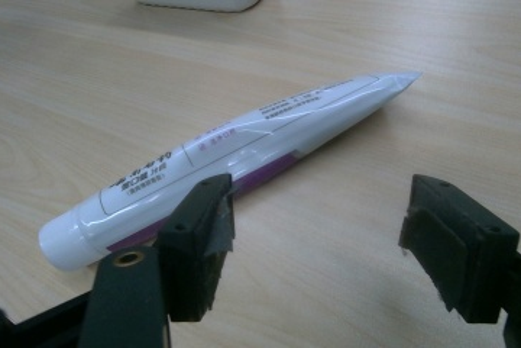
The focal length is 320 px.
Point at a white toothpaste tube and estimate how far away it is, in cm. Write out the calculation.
Pixel: (225, 155)
Edge pixels: (42, 251), (412, 72)
Size in the image = sqrt((412 - 42)**2 + (251 - 72)**2) = 411 px
Real size ~ 19.6 cm
Depth = focal length * real size / size in the image = 320 * 19.6 / 411 = 15.3 cm
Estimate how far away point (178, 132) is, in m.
0.20
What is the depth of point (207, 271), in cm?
7.6
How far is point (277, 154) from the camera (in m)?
0.16
